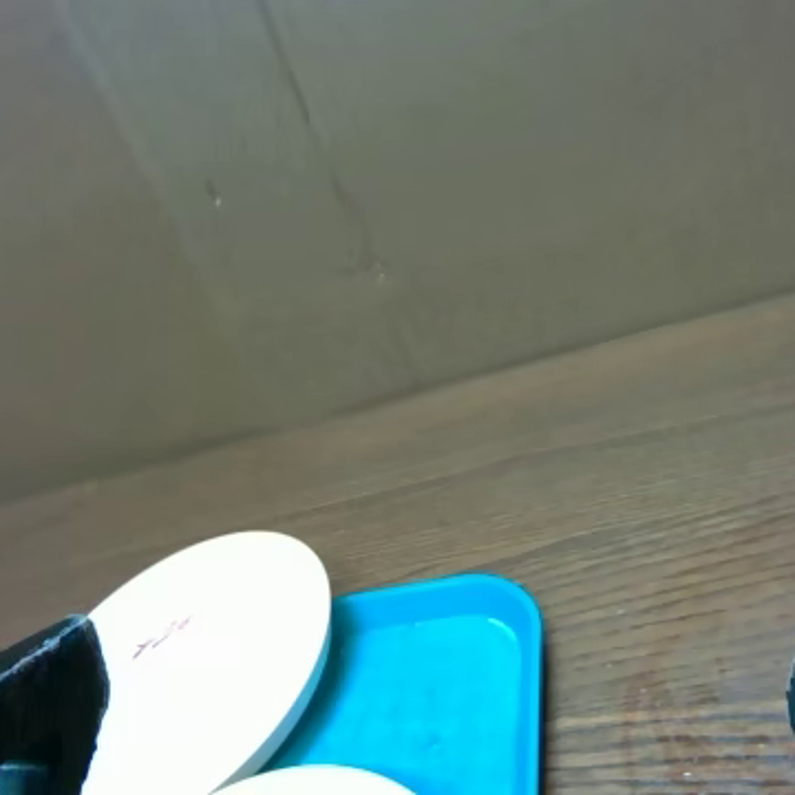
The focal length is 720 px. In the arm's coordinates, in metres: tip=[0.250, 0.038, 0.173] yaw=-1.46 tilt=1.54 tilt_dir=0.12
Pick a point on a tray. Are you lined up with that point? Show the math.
Tray: pixel (451, 661)
Going straight down, the gripper lands: below the image
Error right in the image ≈ -0.064 m
Error up in the image ≈ 0.186 m
Image right, in the arm's axes = (cos(yaw), sin(yaw)) = (cos(-1.46), sin(-1.46)) = (0.111, -0.994)
Image up, in the arm's axes = (-sin(yaw), cos(yaw)) = (0.994, 0.111)
Move = error right × image right + error up × image up = -0.064 × (0.111, -0.994) + 0.186 × (0.994, 0.111) = (0.178, 0.084) m
Goal = tip + move = (0.250, 0.038) + (0.178, 0.084) = (0.428, 0.122) m
Distance to move = √(0.178² + 0.084²) = 0.197 m
Lined up (within 0.02 m)? 0.197 ≥ 0.02, so no
